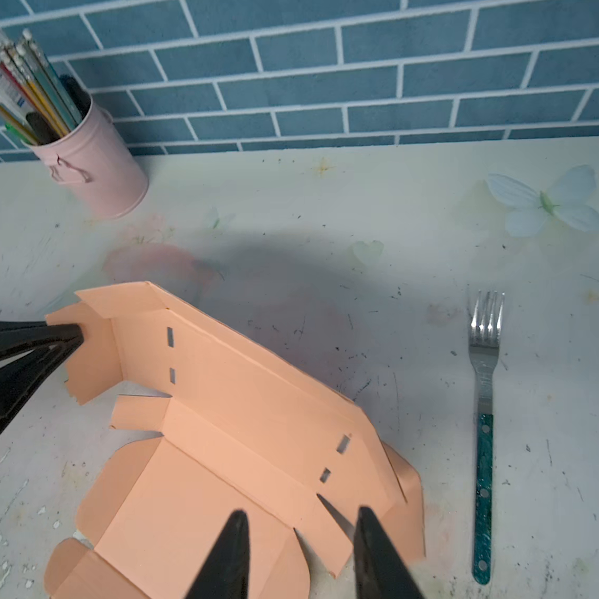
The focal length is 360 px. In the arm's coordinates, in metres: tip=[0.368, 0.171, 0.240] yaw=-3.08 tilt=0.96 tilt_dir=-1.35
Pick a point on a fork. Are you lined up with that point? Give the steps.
Fork: at (484, 409)
Going straight down, the gripper lands at: (355, 521)
Offset right in the picture ~ 0.116 m
Offset up in the picture ~ 0.078 m
Picture right, in the arm's axes = (cos(yaw), sin(yaw)) = (cos(-3.08), sin(-3.08)) = (-0.998, -0.062)
Picture up, in the arm's axes = (-sin(yaw), cos(yaw)) = (0.062, -0.998)
Move = offset right * picture right + offset up * picture up = 0.116 * (-0.998, -0.062) + 0.078 * (0.062, -0.998) = (-0.111, -0.085) m
New position = tip + move = (0.368, 0.171) + (-0.111, -0.085) = (0.257, 0.086) m
Length of the move = sqrt((-0.111)**2 + (-0.085)**2) = 0.140 m
Lined up (within 0.02 m)? 0.140 >= 0.02, so no
